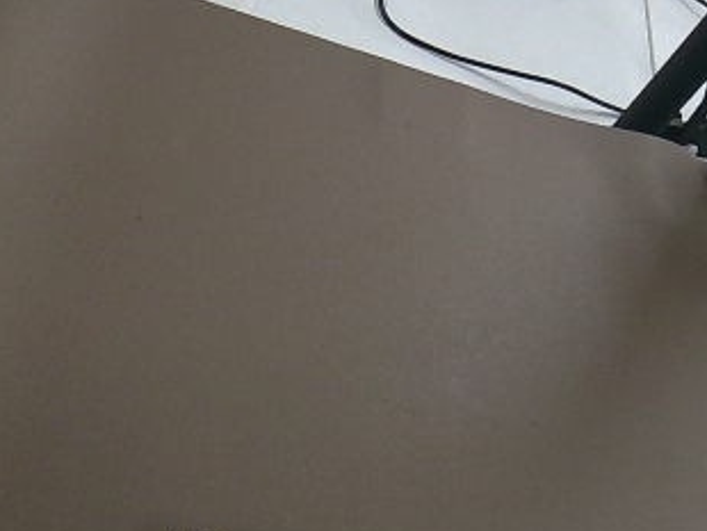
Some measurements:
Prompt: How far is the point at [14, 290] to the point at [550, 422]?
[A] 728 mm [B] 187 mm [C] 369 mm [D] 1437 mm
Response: B

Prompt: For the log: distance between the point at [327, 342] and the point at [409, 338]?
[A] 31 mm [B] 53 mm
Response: A

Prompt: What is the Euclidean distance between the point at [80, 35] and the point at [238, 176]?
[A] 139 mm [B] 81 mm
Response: B

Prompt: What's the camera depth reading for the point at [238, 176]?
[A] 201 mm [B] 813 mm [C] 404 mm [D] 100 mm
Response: C

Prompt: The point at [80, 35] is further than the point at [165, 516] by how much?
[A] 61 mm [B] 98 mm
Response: B

